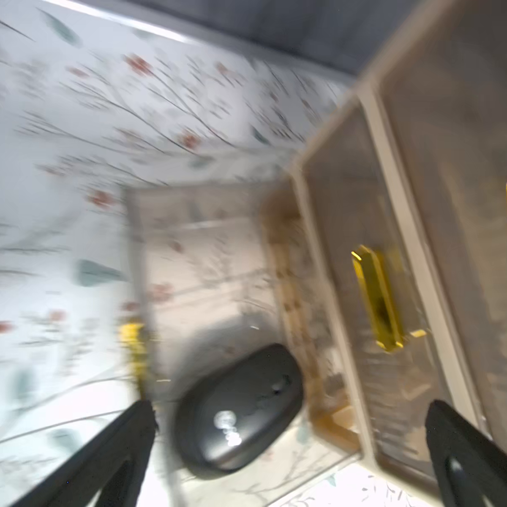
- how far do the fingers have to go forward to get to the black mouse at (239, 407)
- 2.7 in
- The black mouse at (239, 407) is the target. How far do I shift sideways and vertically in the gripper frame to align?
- 1.3 in to the left; 3.5 in down
